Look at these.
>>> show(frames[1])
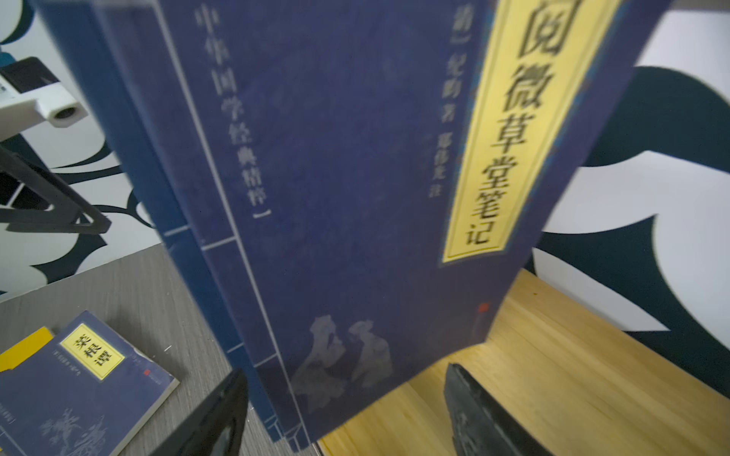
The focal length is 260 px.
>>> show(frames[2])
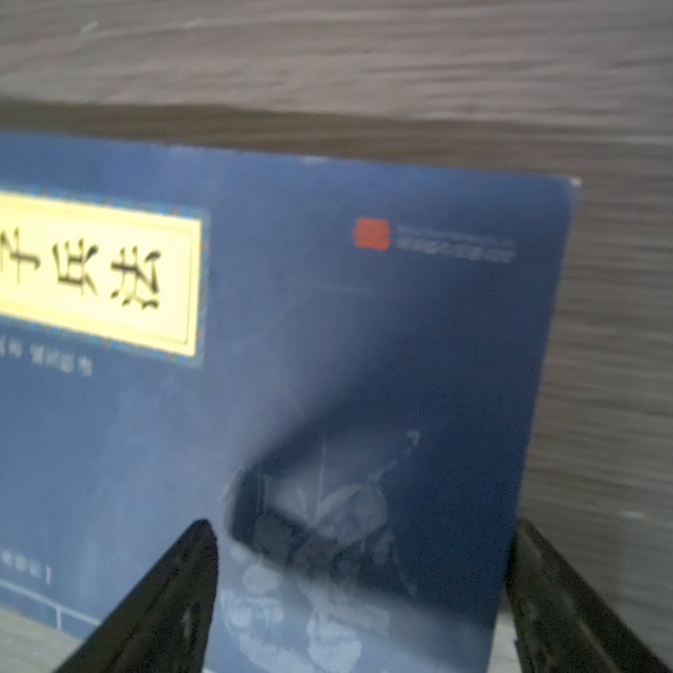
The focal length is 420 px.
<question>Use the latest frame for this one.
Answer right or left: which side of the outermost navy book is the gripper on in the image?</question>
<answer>Right.</answer>
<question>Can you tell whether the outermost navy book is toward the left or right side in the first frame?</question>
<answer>Left.</answer>
